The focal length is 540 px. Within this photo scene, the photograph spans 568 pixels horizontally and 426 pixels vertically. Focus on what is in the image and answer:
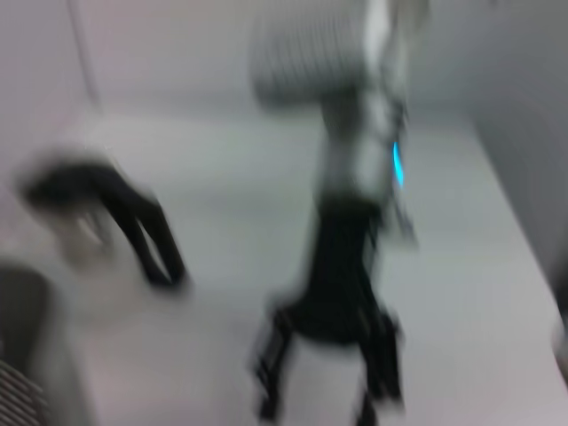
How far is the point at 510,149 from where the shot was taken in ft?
2.821

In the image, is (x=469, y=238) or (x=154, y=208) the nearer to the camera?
(x=154, y=208)

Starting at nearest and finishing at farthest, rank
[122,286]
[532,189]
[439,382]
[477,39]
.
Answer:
[439,382] < [122,286] < [477,39] < [532,189]

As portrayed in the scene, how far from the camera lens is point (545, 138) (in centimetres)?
84.5

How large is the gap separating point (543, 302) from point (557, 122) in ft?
1.209

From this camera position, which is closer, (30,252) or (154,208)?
(154,208)

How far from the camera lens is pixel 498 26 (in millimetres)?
763

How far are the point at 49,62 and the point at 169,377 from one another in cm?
43.1

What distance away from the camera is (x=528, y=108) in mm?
822

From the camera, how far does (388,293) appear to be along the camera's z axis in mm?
589

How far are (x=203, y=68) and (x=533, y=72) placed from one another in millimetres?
485

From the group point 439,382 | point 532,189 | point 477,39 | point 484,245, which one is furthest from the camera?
point 532,189

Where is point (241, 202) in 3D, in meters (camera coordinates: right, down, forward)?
(-0.050, -0.019, 0.738)

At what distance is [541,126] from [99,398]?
0.729 meters

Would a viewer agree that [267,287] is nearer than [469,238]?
Yes

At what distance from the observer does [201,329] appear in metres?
0.537

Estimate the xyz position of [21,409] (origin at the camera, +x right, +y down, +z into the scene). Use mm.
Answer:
(-161, 121, 342)

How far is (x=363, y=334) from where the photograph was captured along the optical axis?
352 millimetres

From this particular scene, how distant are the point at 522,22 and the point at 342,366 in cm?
55.5

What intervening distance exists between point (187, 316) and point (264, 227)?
0.590 ft

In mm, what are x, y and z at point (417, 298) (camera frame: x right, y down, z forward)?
(150, 88, 584)

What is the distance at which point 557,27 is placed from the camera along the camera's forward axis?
75.4 cm

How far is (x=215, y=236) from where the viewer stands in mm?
670
